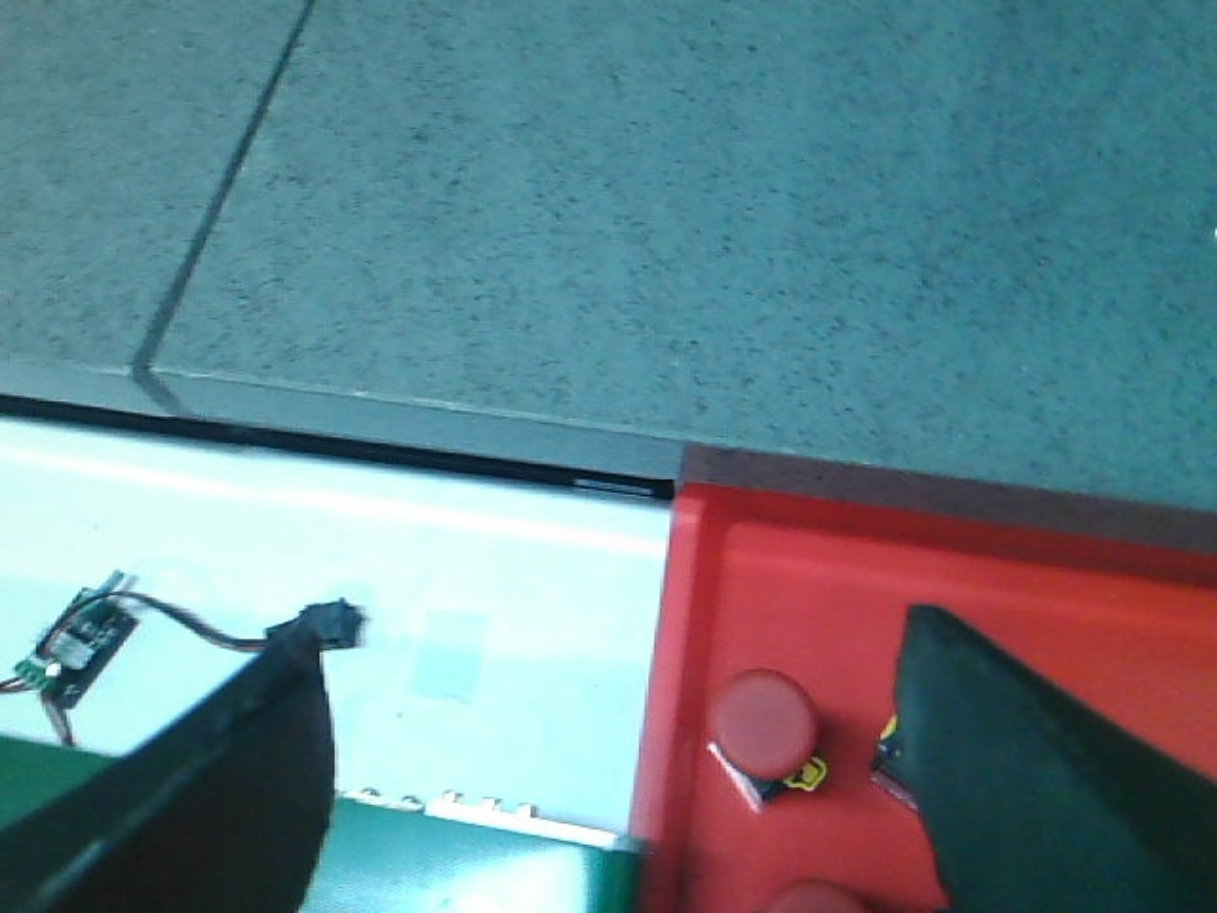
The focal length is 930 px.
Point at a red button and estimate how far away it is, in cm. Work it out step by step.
Position in the image: (763, 718)
Endpoints: (728, 760), (799, 689)
Apparent size = sqrt((799 - 728)^2 + (760 - 689)^2) = 100 px
Actual size: about 3.6 cm
Distance = focal length * actual size / apparent size = 930 * 3.6 / 100 = 33.5 cm
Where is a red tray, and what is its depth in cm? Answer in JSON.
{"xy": [801, 588], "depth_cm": 43.3}
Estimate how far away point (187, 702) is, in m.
0.43
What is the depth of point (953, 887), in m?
0.10
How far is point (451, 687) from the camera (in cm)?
42.6
